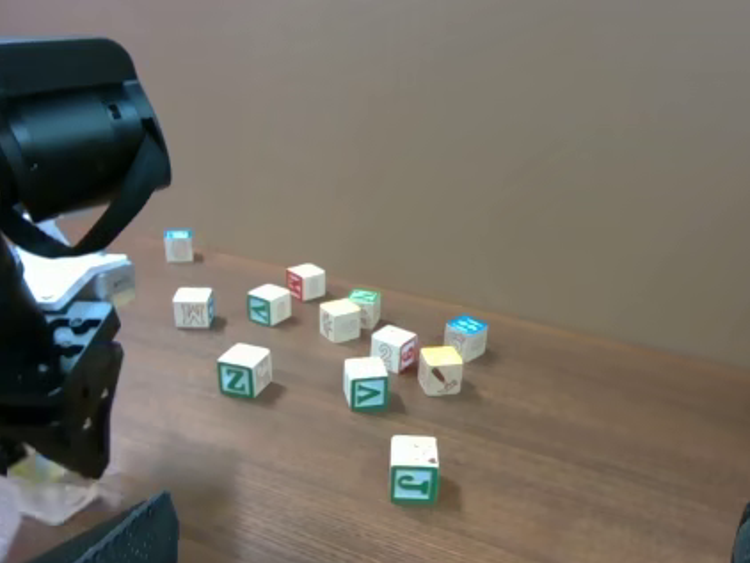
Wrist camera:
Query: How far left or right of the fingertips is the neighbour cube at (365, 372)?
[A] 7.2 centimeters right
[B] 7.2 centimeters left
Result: [B]
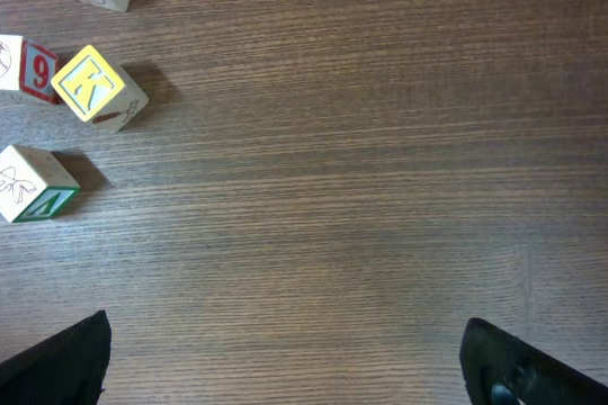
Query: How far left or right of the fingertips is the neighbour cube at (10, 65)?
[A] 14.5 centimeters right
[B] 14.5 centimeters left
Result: [B]
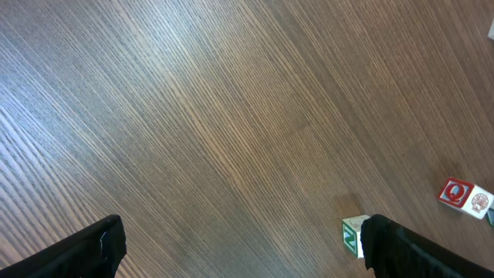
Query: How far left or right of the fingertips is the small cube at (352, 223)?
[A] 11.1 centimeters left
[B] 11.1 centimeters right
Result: [B]
